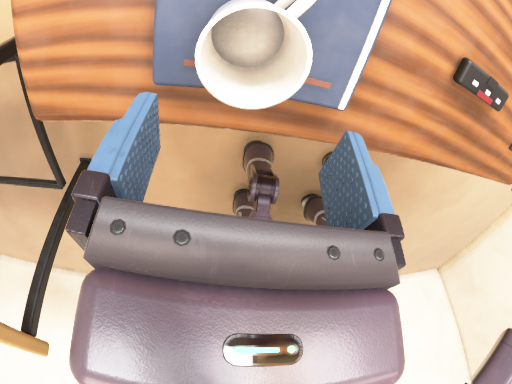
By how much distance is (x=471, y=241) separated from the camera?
83.51 inches

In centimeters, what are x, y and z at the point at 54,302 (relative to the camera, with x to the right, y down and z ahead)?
(-173.2, 95.0, 151.1)

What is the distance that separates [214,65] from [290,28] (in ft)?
0.262

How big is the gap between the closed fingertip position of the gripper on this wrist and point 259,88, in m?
0.116

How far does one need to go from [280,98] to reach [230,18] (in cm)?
11.2

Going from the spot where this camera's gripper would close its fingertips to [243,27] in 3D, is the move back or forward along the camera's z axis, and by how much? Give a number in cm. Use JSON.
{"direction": "forward", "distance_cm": 9.5}

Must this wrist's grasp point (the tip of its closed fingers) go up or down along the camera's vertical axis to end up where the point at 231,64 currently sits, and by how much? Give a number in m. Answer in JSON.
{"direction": "up", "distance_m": 0.113}

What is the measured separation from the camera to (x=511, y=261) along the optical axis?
1544 mm

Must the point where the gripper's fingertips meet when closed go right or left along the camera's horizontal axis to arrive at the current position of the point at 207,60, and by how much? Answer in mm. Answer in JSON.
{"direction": "left", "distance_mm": 39}

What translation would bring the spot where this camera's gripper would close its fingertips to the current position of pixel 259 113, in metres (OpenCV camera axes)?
(0.009, -0.083, 0.217)

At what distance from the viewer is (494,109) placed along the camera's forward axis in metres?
0.319

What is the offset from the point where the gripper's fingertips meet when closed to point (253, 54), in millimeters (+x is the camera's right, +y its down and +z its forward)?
(1, -123, 120)

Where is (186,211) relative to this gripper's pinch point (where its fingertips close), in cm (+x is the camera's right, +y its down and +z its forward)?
(-1.5, 3.4, -6.2)

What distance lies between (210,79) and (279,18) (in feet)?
0.364

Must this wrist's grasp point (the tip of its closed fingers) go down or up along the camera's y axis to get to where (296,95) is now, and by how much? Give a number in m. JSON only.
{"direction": "up", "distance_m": 0.093}

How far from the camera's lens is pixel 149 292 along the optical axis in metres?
0.051

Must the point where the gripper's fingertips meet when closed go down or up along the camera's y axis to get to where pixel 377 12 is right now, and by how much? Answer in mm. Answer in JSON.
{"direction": "up", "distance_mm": 177}

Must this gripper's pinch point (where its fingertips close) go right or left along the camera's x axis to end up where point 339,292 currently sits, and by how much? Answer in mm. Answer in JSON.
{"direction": "right", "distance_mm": 27}

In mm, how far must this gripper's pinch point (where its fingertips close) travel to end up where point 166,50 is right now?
195

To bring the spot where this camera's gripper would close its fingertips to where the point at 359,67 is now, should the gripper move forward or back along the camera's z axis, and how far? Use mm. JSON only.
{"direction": "forward", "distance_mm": 138}
